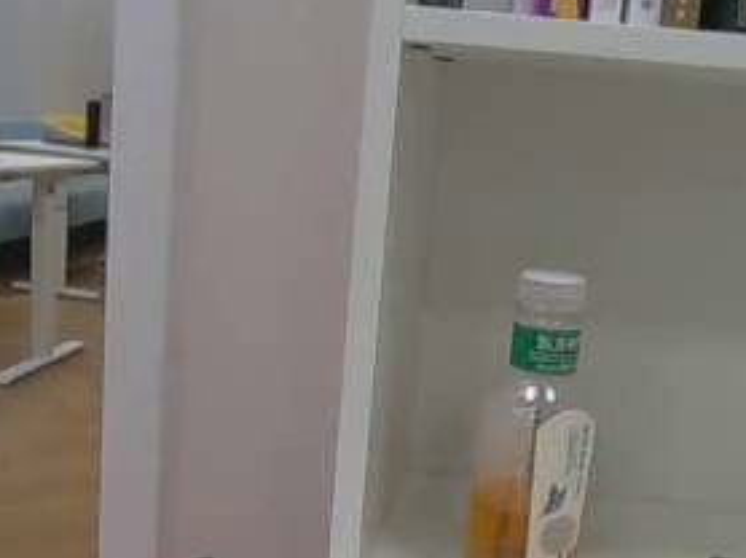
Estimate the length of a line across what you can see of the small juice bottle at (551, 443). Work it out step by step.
True size ≈ 6.9 cm
Opposite edges: (478, 434), (592, 448)
Size in pixels = √((592 - 478)² + (448 - 434)²) = 115 px
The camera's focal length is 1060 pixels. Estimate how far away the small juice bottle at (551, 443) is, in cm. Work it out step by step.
Depth = focal length × true size / size in pixels = 1060 × 6.9 / 115 = 63.6 cm
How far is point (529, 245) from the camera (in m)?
0.82
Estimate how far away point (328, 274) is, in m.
0.86
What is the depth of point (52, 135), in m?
5.89
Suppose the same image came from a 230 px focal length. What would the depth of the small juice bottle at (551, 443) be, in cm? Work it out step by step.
Depth = focal length × true size / size in pixels = 230 × 6.9 / 115 = 13.8 cm
